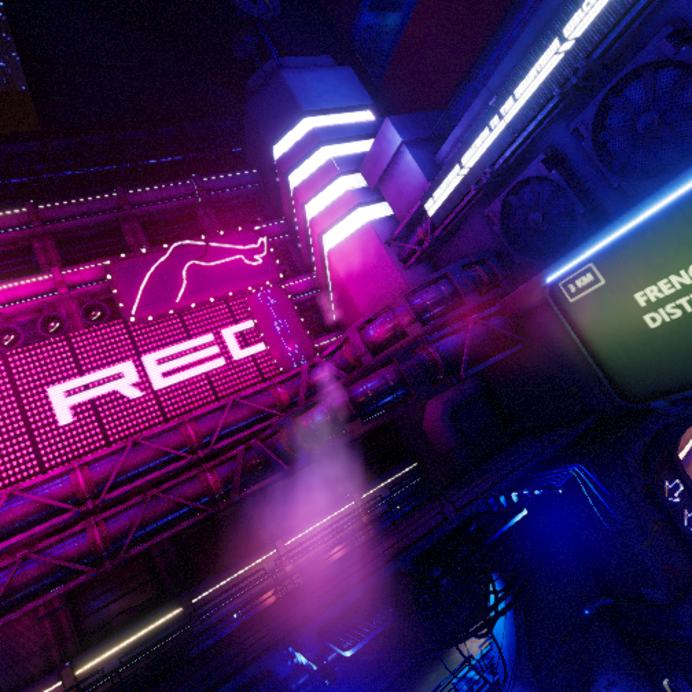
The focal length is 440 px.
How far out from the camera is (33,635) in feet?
62.5

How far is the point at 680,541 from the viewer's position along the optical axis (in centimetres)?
1996

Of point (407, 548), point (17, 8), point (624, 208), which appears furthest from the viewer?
point (17, 8)

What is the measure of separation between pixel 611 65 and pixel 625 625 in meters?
22.9

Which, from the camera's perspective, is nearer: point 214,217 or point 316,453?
point 316,453

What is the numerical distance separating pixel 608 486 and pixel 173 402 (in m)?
20.8

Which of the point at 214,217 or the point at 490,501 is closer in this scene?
the point at 490,501

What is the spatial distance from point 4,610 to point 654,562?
88.8 feet

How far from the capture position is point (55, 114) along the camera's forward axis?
177 ft

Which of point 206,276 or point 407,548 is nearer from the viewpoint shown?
point 407,548

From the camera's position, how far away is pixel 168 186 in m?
28.8

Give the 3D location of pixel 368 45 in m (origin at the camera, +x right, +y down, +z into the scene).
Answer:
(1.71, -23.16, 33.71)

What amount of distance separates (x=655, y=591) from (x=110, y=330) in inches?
1112

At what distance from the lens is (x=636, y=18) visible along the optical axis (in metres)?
14.9

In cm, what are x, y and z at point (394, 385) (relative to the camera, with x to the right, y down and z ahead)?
(184, 149, 1689)

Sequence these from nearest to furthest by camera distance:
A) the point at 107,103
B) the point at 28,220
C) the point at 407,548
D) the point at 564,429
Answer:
the point at 407,548, the point at 564,429, the point at 28,220, the point at 107,103

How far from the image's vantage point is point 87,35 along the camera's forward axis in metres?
46.6

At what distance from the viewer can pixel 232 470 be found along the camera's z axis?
21.2 m

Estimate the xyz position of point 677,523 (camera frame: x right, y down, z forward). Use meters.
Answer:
(14.50, 7.79, 19.94)

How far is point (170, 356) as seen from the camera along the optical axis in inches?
942

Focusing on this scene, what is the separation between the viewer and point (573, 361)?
60.4ft

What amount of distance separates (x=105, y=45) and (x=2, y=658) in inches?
2268

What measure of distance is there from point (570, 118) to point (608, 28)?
420 centimetres
